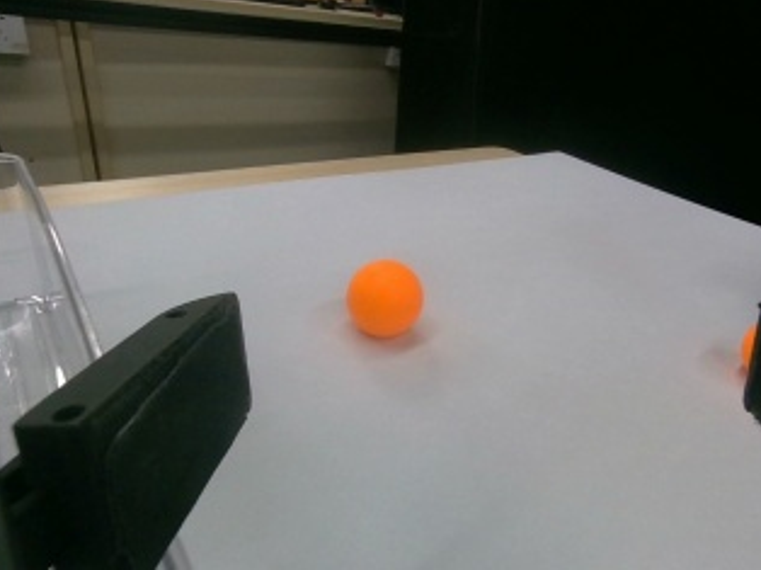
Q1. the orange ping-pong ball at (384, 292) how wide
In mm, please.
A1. 38 mm

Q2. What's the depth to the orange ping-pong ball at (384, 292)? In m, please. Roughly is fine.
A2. 0.26 m

